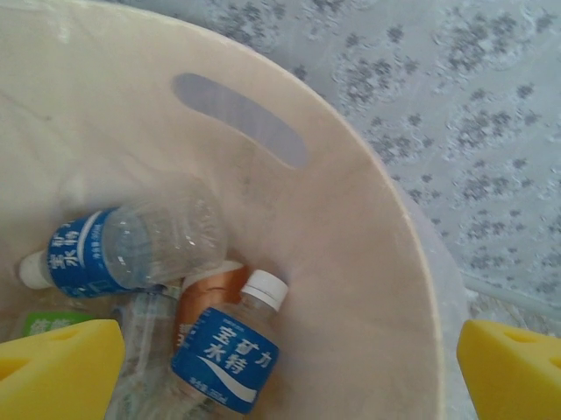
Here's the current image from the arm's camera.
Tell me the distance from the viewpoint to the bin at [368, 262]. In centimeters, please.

16.6cm

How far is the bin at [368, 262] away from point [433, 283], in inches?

1.4in

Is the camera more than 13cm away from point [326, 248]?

yes

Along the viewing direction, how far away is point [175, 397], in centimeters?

26.5cm

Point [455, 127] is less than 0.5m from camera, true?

yes

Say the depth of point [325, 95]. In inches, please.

12.8in

